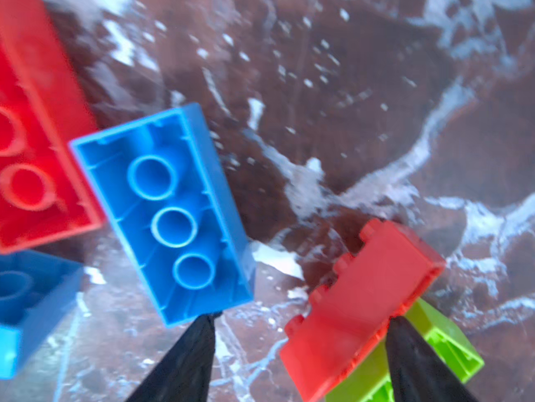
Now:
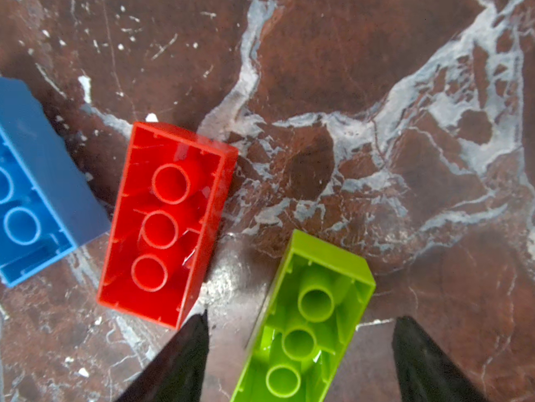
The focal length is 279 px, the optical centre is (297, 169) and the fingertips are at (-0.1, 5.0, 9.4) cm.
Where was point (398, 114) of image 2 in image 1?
[525, 217]
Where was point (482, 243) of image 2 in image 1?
out of view
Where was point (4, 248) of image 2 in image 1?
[166, 290]
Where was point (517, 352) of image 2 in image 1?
[523, 399]
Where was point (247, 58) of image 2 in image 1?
[427, 135]
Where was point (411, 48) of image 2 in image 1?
out of view
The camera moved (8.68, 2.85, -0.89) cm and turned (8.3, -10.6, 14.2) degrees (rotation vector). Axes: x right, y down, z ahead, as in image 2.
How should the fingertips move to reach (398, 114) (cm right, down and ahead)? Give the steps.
In image 1: (525, 217)
Lens distortion: small
Corrected for the turn = (525, 217) rotated by (-8.3, 10.6, -14.2) degrees = (647, 195)
Shift in x = 647 − 398 = 249 px
Pixels from centre = 647 − 297 = 350 px
Depth = (focal length × move right − pixels from centre × move ahead) / shift = (279 × 8.68 − 350 × (-0.89)) / 249 = (2421.72 − (-311.5)) / 249 = 2733.22 / 249 = 11.0 cm
Right of the camera ≈ 4.0 cm
Down from the camera ≈ -2.0 cm
From the fingertips = (right, down, depth) − fingertips = (4.0, -2.0, 11.0) − (-0.1, 5.0, 9.4) = (4.1, -7.0, 1.6) cm
Is that point where the fingertips would close? no
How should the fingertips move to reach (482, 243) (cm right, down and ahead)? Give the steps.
In image 1: out of view, so can't triangulate
Estimated depth ≈ 11.6 cm
Right of the camera ≈ 7.7 cm
Down from the camera ≈ 2.9 cm
From the fingertips = (right, down, depth) − fingertips = (7.7, 2.9, 11.6) − (-0.1, 5.0, 9.4) = (7.8, -2.1, 2.2) cm
Is that point where the fingertips would close? no
